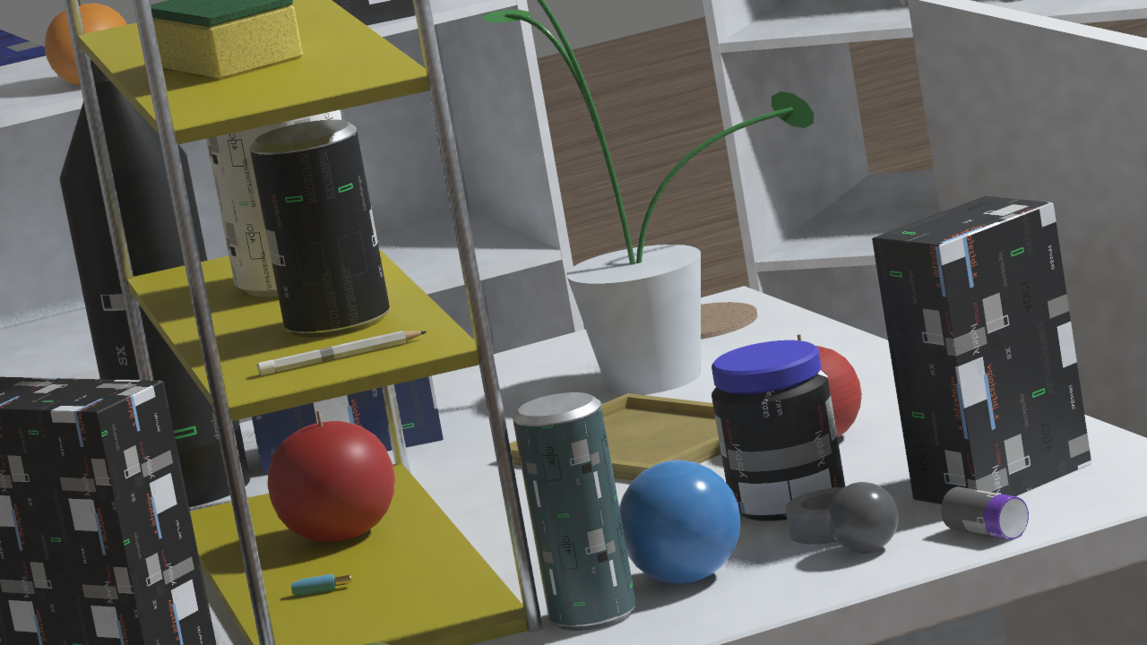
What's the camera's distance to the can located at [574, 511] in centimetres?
263 centimetres

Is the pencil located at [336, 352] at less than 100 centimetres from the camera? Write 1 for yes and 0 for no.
0

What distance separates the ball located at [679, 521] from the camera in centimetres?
267 centimetres

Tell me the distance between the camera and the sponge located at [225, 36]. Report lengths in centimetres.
269 centimetres

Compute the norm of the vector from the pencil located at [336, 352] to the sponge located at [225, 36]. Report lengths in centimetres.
20 centimetres

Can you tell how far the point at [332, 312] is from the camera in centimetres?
272 centimetres

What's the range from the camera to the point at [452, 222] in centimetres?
435 centimetres

